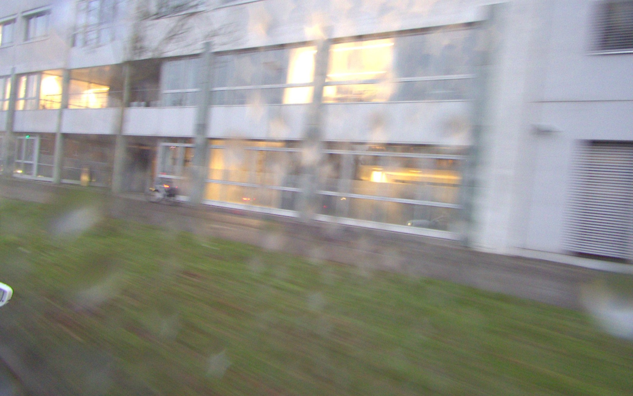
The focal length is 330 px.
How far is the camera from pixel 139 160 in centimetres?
1924

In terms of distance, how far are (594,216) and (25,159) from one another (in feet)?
93.2

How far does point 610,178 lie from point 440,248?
4504 mm

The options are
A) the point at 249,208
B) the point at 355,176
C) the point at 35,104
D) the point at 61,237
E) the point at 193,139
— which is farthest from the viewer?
the point at 35,104

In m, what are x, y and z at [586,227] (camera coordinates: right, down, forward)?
(7.05, 0.53, 8.53)

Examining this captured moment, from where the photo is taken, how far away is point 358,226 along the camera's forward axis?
1125cm

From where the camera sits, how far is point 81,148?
24.6 metres

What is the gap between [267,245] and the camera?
6638mm

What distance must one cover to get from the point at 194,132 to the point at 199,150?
3.03 feet

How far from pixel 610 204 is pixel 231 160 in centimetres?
1412

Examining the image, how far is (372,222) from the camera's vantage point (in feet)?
36.1

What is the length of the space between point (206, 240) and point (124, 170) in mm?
15634

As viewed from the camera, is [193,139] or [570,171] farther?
[193,139]

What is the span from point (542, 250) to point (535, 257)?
0.24 m

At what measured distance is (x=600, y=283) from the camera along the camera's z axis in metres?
6.54

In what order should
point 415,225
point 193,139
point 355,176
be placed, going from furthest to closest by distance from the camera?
1. point 355,176
2. point 193,139
3. point 415,225

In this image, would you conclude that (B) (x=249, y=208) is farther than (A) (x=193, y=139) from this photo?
No

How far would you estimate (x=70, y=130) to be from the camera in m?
18.1

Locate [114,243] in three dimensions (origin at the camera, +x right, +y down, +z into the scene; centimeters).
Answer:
(-358, 61, 571)

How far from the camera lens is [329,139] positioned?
1154cm

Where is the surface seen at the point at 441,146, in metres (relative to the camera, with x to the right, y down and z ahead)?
(3.87, -1.81, 10.16)

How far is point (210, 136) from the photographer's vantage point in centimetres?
1383

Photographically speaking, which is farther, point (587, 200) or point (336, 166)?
point (336, 166)
